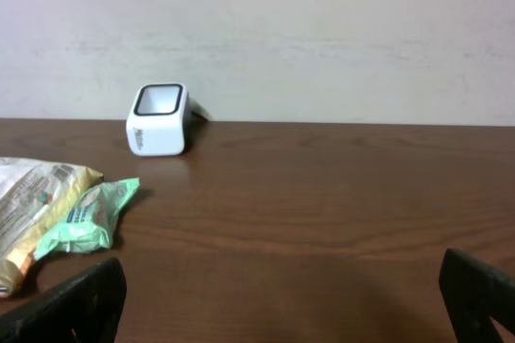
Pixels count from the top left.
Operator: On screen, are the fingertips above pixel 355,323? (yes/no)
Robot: Yes.
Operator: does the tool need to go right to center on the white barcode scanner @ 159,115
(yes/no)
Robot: no
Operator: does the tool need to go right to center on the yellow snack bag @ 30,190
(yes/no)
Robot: no
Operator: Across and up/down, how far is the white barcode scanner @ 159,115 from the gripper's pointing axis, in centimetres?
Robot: 18.3 centimetres to the left, then 5.0 centimetres down.
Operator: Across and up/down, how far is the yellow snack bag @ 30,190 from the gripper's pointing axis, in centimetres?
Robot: 26.8 centimetres to the left, then 8.6 centimetres down.
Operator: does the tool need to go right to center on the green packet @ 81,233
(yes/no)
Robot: no
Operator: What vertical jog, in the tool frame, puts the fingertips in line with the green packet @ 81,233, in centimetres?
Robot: 11.3 centimetres down.
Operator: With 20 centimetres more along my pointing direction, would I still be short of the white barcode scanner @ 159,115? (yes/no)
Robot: yes
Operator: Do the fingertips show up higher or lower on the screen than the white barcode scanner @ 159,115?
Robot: Lower.
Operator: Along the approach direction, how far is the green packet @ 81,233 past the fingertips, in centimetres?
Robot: Roughly 17.7 centimetres.
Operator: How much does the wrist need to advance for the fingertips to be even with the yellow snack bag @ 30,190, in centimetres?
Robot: Roughly 21.9 centimetres.
